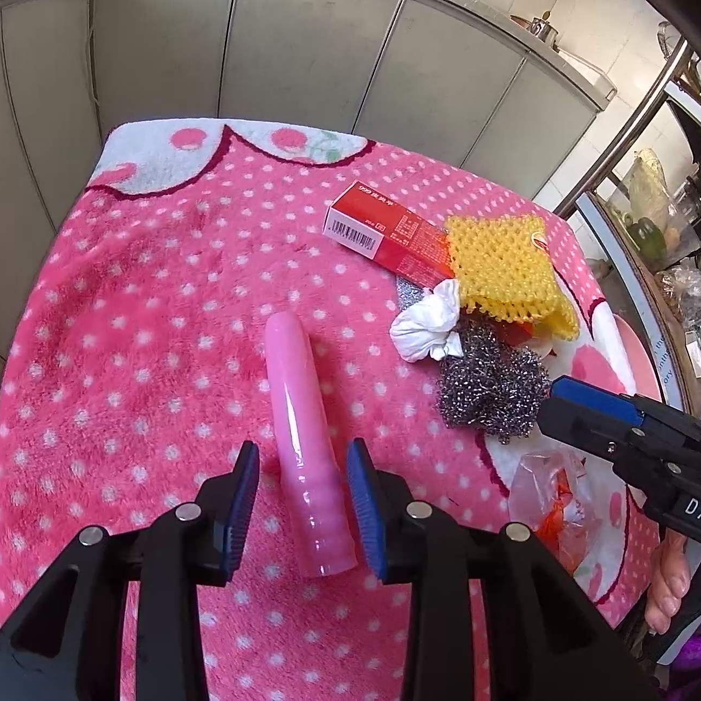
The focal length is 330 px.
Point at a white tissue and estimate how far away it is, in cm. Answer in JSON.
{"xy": [420, 332], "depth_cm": 15.1}
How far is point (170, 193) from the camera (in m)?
0.186
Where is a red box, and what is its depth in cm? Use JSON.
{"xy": [363, 220], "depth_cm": 16.6}
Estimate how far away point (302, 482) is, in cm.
11.8
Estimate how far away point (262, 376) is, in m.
0.151
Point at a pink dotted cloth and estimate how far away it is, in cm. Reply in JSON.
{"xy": [135, 387], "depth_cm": 13.4}
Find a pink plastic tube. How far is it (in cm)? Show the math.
Pixel: (312, 488)
Edges: (278, 449), (329, 438)
Size in pixels = sqrt((329 - 278)^2 + (449 - 438)^2) = 52 px
Actual size ≈ 2.0 cm
Depth = focal length * actual size / size in pixels = 330 * 2.0 / 52 = 12.7 cm
